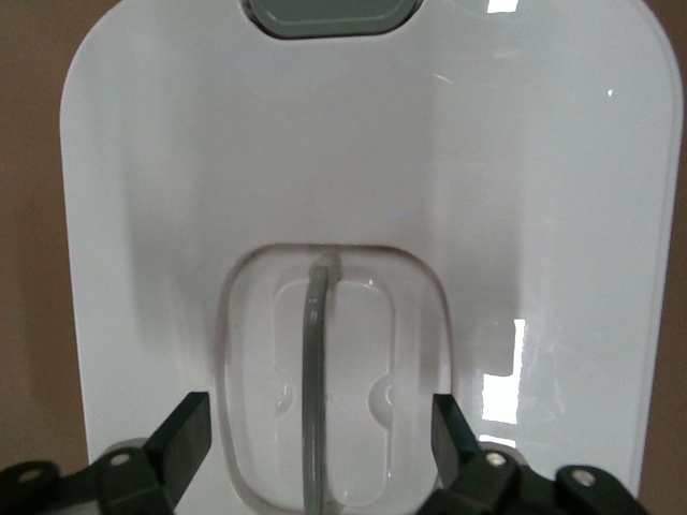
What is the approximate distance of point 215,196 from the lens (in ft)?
0.529

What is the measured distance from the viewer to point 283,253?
0.535 feet

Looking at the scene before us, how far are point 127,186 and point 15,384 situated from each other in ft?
1.059

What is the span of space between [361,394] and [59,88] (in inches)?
13.31

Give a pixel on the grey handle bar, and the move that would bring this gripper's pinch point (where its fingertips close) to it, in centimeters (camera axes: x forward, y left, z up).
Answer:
[313, 366], offset (0.4, 0.3, 2.0)

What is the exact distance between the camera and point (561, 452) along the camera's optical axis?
15.5 cm

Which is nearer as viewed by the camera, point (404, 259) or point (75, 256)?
point (404, 259)

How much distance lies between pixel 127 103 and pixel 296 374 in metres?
0.126

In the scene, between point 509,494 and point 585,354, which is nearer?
point 509,494

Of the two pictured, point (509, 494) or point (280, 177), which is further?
point (280, 177)

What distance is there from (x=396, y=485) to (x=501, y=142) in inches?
5.60

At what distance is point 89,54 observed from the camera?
0.158m

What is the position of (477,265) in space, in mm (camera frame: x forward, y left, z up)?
(149, -47, -1)

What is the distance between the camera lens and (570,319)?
5.77 inches

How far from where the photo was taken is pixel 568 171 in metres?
0.138

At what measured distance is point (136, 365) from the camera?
18.2cm

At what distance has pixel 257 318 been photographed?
0.566ft

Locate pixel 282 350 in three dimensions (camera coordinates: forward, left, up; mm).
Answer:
(172, 27, -37)

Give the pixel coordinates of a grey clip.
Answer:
[327,14]
